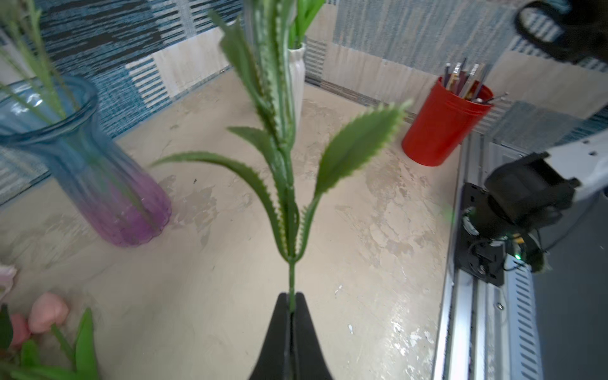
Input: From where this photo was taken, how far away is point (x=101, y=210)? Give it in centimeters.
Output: 27.6 cm
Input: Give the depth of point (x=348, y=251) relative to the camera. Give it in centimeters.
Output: 36.7 cm
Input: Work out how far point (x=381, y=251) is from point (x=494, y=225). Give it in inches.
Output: 7.5 in
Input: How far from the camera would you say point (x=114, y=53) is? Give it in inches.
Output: 18.0 in
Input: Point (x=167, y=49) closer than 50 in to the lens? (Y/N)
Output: Y
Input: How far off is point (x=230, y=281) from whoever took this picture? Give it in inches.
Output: 12.9 in
